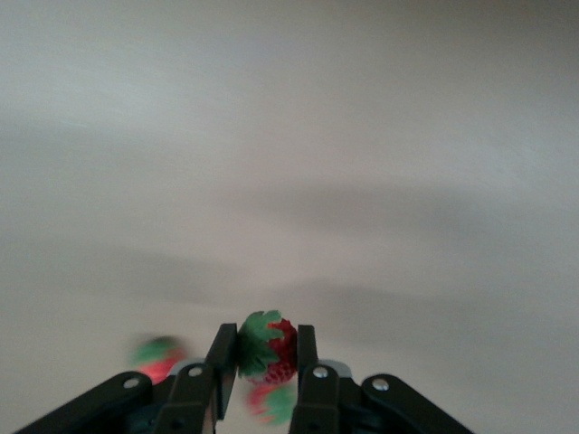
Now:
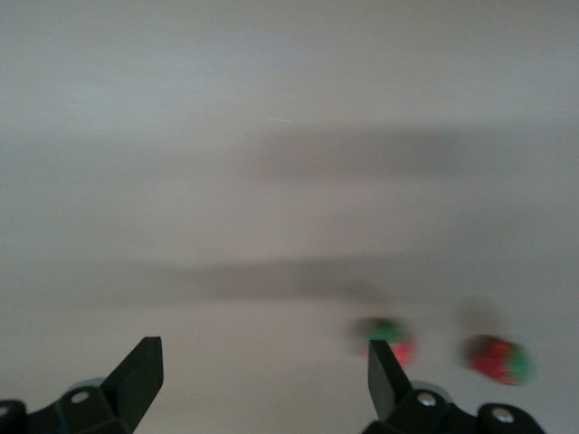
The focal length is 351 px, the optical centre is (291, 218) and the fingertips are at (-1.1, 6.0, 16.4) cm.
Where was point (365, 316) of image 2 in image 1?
[145, 331]
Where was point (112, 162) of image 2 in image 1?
out of view
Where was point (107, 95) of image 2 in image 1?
out of view
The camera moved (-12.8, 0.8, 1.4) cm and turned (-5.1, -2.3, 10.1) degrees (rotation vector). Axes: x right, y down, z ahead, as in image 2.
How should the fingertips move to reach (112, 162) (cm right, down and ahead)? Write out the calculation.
Same point in image 1: out of view, so can't triangulate
Estimated depth ~ 22.4 cm
Right of the camera = (x - centre x) * depth / focal length = (112 - 291) * 22.4 / 351 = -11.4 cm
Down from the camera = (y - centre y) * depth / focal length = (162 - 218) * 22.4 / 351 = -3.6 cm
Offset = (right, down, depth) - fingertips = (-11.4, -3.6, 22.4) - (-1.1, 6.0, 16.4) = (-10.3, -9.6, 6.0) cm
If I closed now, would that point be between the fingertips? no
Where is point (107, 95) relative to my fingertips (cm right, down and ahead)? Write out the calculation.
Same point in image 1: out of view, so can't triangulate
Estimated depth ~ 21.2 cm
Right of the camera ~ -11.3 cm
Down from the camera ~ -7.5 cm
Offset = (right, down, depth) - fingertips = (-11.3, -7.5, 21.2) - (-1.1, 6.0, 16.4) = (-10.2, -13.5, 4.8) cm
If I closed now, would that point be between the fingertips? no
